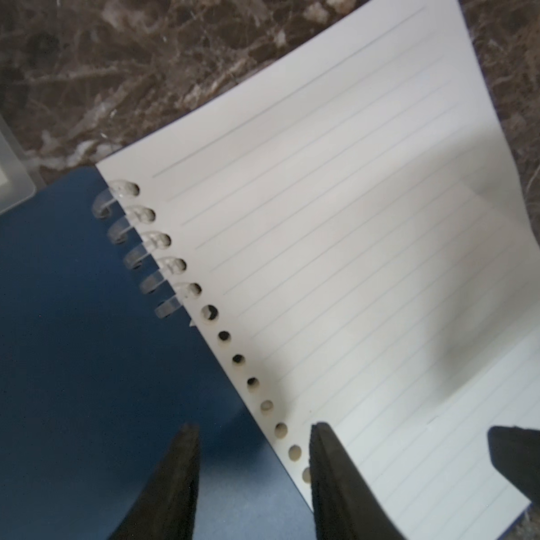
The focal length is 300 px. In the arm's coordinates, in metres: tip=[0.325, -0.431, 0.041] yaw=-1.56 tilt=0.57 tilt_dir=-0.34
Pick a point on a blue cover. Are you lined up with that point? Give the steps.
Blue cover: pixel (15, 389)
Where the gripper would land: (243, 416)
Offset right in the image: about -0.077 m
Offset up in the image: about 0.014 m
Image right, in the arm's axes = (cos(yaw), sin(yaw)) = (cos(-1.56), sin(-1.56)) = (0.011, -1.000)
Image up, in the arm's axes = (-sin(yaw), cos(yaw)) = (1.000, 0.011)
Move = offset right * image right + offset up * image up = -0.077 * (0.011, -1.000) + 0.014 * (1.000, 0.011) = (0.013, 0.077) m
Goal = tip + move = (0.325, -0.431) + (0.013, 0.077) = (0.338, -0.354) m
Length of the move = sqrt(0.013^2 + 0.077^2) = 0.078 m
Lined up (within 0.02 m)? 0.078 >= 0.02, so no
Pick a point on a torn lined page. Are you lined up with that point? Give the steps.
Torn lined page: pixel (330, 192)
Where the gripper would land: (243, 416)
Offset right in the image: about 0.034 m
Offset up in the image: about 0.080 m
Image right, in the arm's axes = (cos(yaw), sin(yaw)) = (cos(-1.56), sin(-1.56)) = (0.011, -1.000)
Image up, in the arm's axes = (-sin(yaw), cos(yaw)) = (1.000, 0.011)
Move = offset right * image right + offset up * image up = 0.034 * (0.011, -1.000) + 0.080 * (1.000, 0.011) = (0.080, -0.033) m
Goal = tip + move = (0.325, -0.431) + (0.080, -0.033) = (0.405, -0.464) m
Length of the move = sqrt(0.080^2 + (-0.033)^2) = 0.087 m
Lined up (within 0.02 m)? 0.087 >= 0.02, so no
